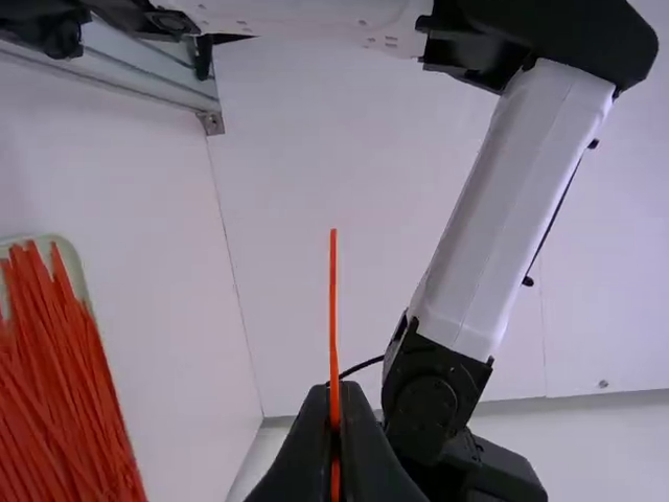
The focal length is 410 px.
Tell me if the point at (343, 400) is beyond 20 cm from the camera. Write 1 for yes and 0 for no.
0
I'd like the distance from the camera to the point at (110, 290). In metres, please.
approximately 0.470 m
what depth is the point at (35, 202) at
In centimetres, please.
approximately 38.1 cm
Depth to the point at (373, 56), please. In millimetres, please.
approximately 729 mm
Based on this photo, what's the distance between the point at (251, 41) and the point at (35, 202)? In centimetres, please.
approximately 51.2 cm
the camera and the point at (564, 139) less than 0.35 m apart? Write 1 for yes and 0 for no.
1
